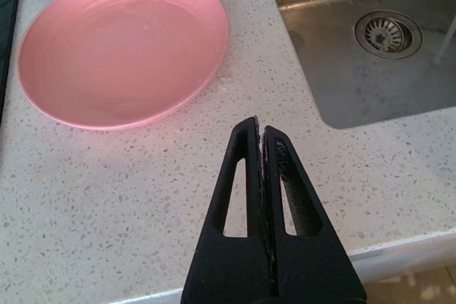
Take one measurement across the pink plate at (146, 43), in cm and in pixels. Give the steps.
Real size ≈ 19.9 cm
Edges: (17, 72), (228, 26)
Apparent size = √((228 - 17)² + (72 - 26)²) = 216 px
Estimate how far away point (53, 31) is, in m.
0.36
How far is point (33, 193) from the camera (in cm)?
29.0
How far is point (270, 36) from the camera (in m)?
0.35
